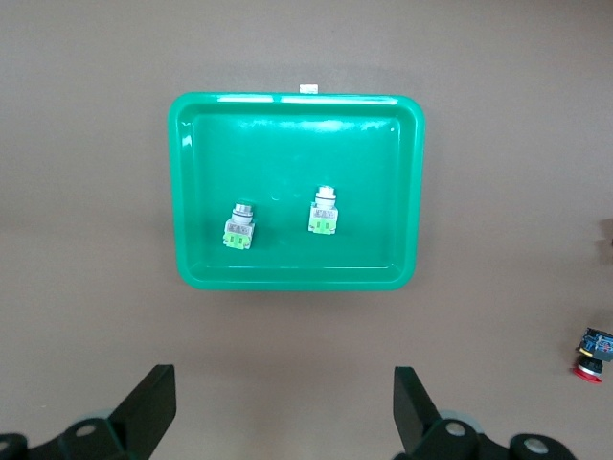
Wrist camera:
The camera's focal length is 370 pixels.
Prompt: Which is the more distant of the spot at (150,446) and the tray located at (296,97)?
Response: tray located at (296,97)

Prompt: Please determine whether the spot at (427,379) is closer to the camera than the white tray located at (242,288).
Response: not in view

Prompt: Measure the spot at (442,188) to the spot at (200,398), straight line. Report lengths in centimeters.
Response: 49.5

